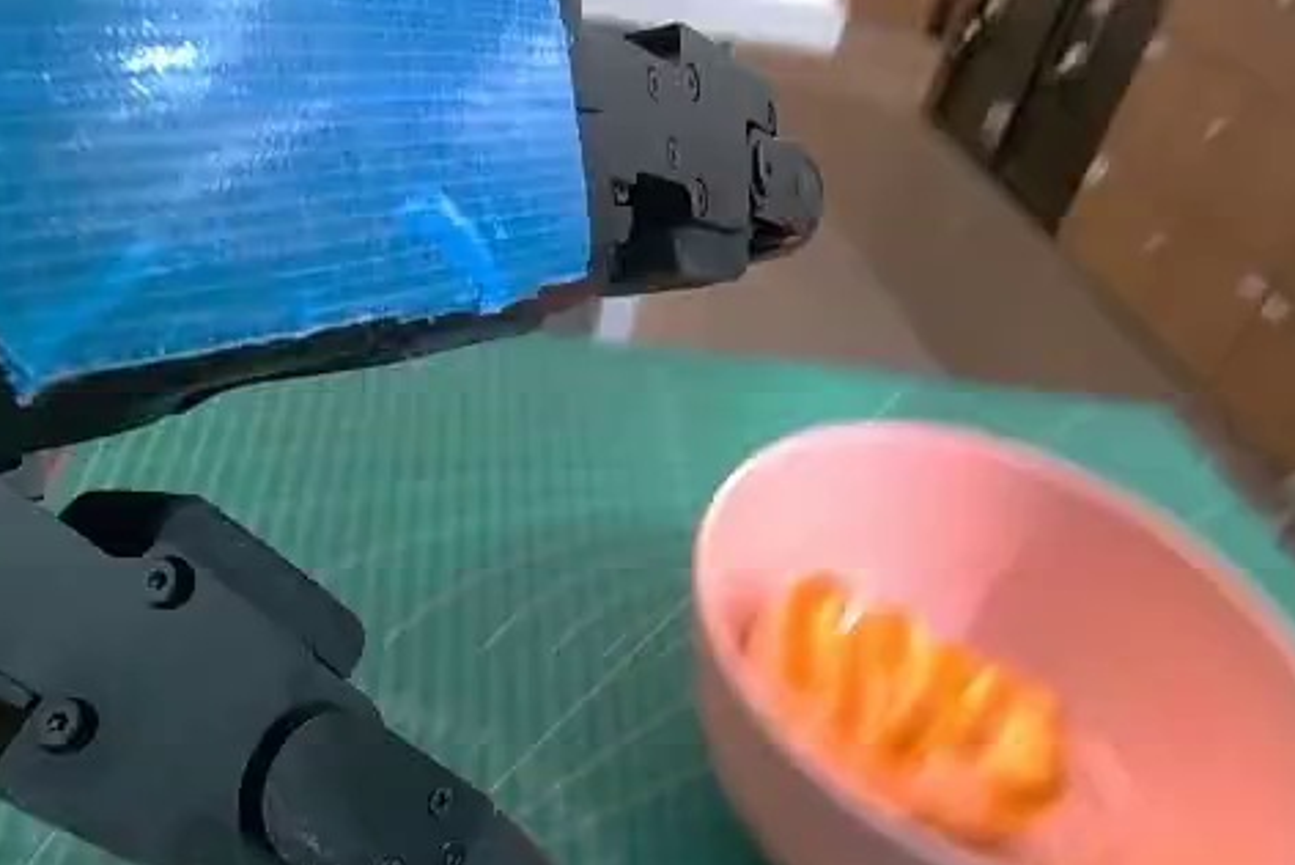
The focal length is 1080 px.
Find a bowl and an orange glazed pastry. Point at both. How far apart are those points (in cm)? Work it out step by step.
Bowl: at (1222, 797), depth ≈ 33.0 cm
Orange glazed pastry: at (947, 734), depth ≈ 32.9 cm
Offset across the image ≈ 8.8 cm
Depth offset = 33.0 - 32.9 = 0.1 cm
Straight-line distance = √(offset across the image² + depth offset²) = √(8.8² + 0.1²) = 8.8 cm
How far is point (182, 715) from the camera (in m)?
0.08
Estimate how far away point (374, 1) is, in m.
0.07
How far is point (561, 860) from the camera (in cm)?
33.4
